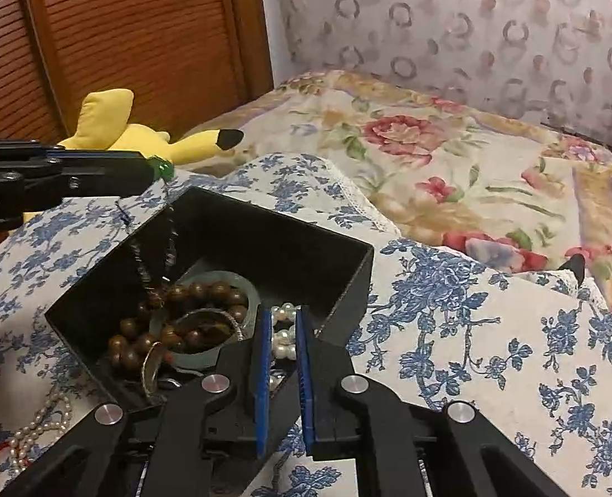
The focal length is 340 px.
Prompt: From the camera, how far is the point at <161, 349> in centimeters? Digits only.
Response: 16.8

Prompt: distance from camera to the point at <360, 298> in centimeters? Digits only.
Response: 17.0

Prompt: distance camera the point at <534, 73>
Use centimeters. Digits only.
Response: 134.3

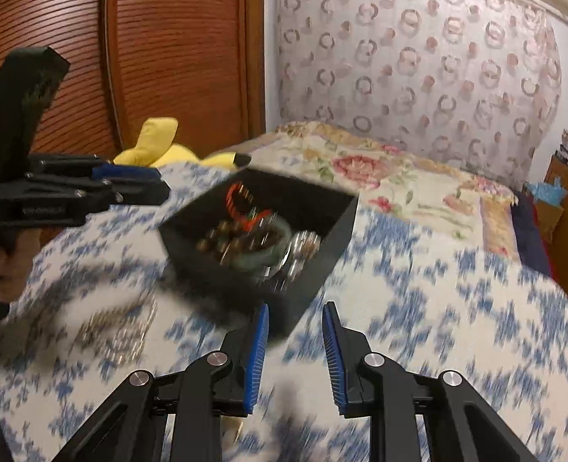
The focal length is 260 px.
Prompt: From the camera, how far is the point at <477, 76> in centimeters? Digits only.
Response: 119.1

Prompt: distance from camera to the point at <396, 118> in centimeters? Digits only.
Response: 172.0

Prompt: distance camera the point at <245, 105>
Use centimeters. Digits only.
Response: 127.2

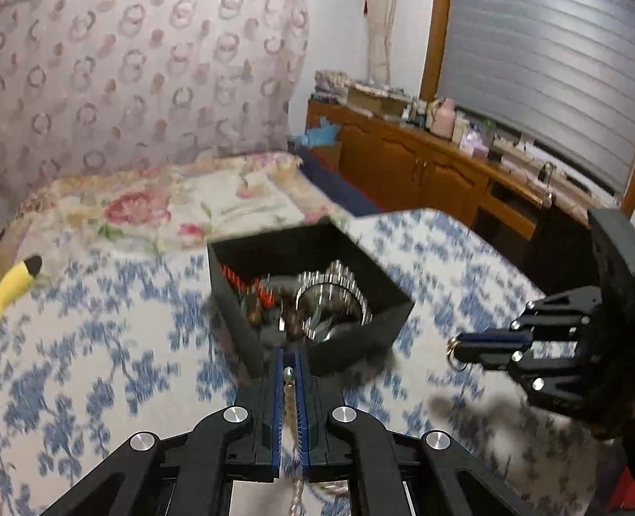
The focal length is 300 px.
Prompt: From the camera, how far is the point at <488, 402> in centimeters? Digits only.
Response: 21.8

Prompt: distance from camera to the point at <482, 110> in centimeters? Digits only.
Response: 150.0

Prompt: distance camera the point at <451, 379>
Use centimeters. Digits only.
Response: 23.5

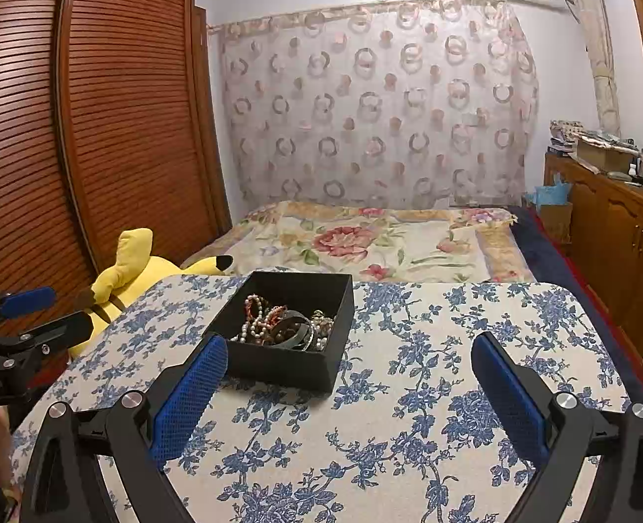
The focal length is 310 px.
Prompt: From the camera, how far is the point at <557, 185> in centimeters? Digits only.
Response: 139.6

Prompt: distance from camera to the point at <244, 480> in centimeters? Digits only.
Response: 19.5

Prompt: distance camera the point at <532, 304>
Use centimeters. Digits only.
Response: 32.0

